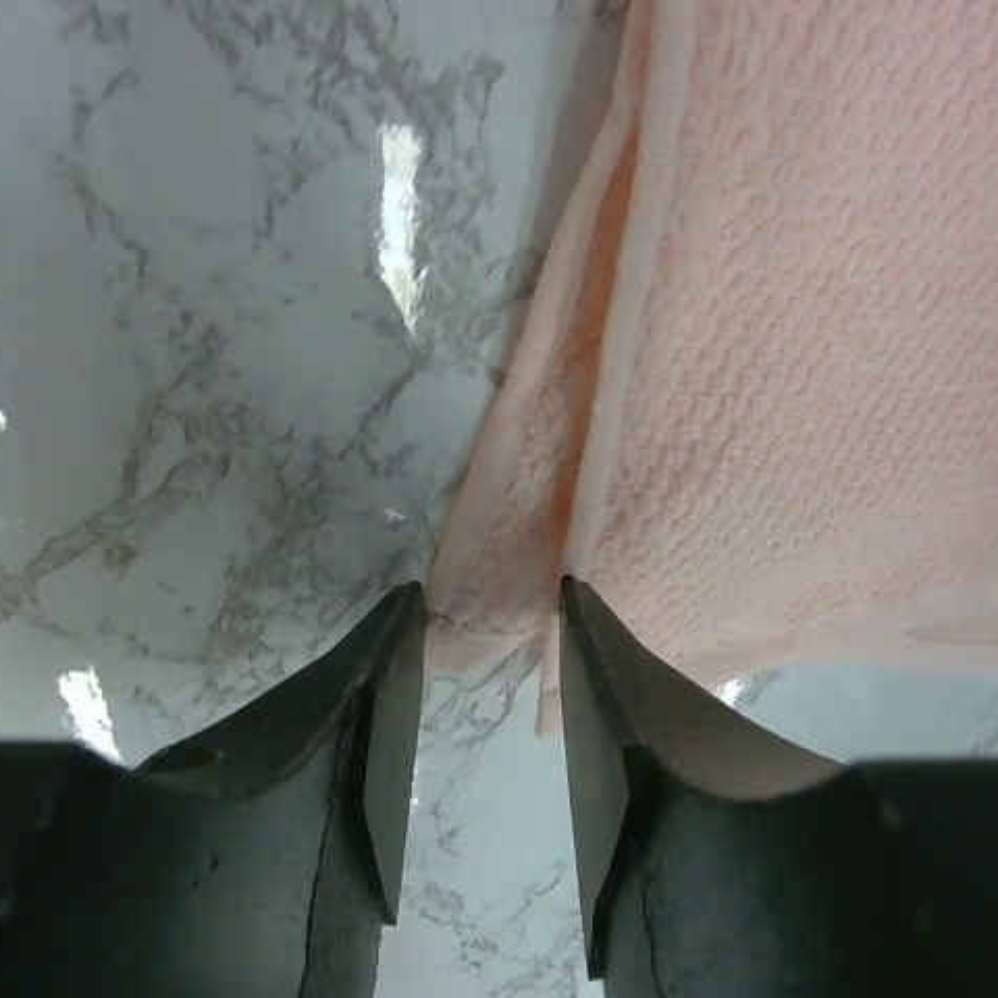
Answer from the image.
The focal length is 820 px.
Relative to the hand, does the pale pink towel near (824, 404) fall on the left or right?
right
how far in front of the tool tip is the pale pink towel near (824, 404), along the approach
~1.5 in
